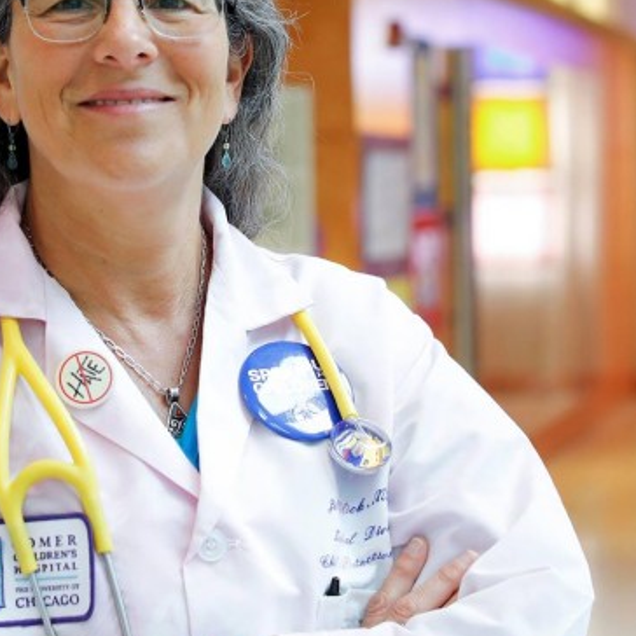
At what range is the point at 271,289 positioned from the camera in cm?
214

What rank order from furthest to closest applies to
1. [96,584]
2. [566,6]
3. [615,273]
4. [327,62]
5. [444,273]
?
[615,273]
[566,6]
[444,273]
[327,62]
[96,584]

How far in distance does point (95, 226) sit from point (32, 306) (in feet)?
0.38

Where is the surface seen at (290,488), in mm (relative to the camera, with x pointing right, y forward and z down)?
(-30, 2007, 187)

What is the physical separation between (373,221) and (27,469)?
7.13 metres

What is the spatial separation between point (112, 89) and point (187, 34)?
0.36 ft

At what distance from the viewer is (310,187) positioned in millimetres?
8471

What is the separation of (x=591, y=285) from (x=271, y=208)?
13146 millimetres

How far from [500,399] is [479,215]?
1256mm

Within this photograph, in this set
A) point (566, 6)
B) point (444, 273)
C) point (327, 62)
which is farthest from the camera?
point (566, 6)

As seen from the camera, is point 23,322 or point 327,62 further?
point 327,62

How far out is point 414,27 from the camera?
9.62 m

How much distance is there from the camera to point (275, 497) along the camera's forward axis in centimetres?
199

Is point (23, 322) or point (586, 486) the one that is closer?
point (23, 322)

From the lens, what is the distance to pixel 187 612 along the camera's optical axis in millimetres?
1892

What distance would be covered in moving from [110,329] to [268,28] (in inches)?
16.0

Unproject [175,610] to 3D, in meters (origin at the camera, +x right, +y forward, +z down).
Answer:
(-0.15, 1.89, 0.30)

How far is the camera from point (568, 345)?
46.4ft

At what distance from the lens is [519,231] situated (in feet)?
42.0

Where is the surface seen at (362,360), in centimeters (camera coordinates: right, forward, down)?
(5, 215, 5)

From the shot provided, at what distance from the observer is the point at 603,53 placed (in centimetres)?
1616

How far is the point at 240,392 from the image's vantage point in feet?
6.69

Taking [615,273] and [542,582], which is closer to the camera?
[542,582]
